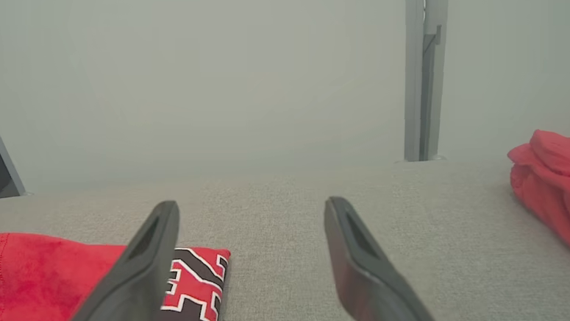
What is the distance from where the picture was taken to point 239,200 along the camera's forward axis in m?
0.434

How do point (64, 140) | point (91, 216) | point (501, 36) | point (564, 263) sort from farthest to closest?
point (64, 140), point (501, 36), point (91, 216), point (564, 263)

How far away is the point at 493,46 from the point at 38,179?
1.057m

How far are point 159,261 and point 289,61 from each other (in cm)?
68.8

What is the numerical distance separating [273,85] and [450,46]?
0.337 meters

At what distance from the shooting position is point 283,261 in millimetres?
315

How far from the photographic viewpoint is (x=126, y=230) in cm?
39.0

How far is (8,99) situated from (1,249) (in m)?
0.700

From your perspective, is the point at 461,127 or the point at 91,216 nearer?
the point at 91,216

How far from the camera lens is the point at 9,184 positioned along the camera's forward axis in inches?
64.65

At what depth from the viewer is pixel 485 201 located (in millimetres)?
383

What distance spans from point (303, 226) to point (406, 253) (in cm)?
9.9

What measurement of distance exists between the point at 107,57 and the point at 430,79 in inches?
25.80

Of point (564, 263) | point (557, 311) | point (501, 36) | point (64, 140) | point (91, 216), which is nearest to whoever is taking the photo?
point (557, 311)

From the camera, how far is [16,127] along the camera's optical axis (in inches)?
32.11

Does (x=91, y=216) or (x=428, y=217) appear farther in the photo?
(x=91, y=216)

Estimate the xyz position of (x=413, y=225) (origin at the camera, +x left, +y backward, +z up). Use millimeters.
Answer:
(-119, -350, -61)

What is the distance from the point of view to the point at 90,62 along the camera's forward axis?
2.446ft

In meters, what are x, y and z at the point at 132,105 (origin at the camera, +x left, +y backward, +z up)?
(0.337, -0.779, 0.121)

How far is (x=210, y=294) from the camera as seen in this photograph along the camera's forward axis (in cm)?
25.5

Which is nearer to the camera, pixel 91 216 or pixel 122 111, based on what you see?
pixel 91 216

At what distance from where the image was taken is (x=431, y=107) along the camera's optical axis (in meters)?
0.760

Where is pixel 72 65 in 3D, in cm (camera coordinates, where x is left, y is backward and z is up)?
(46.0, -74.9, 20.5)
